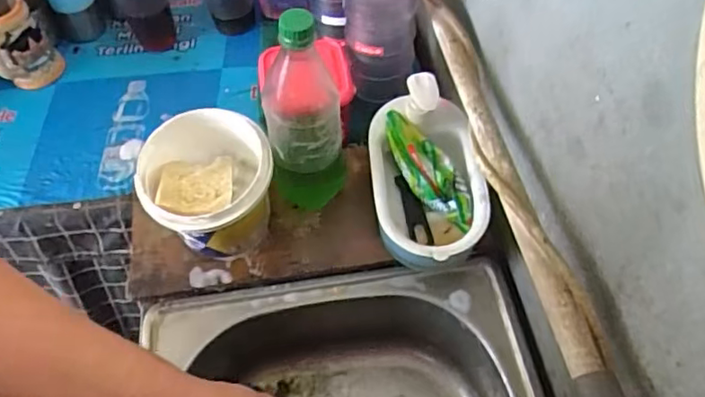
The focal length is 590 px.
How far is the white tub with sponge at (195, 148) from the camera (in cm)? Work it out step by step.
Endpoints: (206, 108), (206, 255)
Actual size ≈ 15.9 cm
Apparent size = 255 - 108 = 147 px
Distance = focal length × actual size / apparent size = 590 × 15.9 / 147 = 63.8 cm
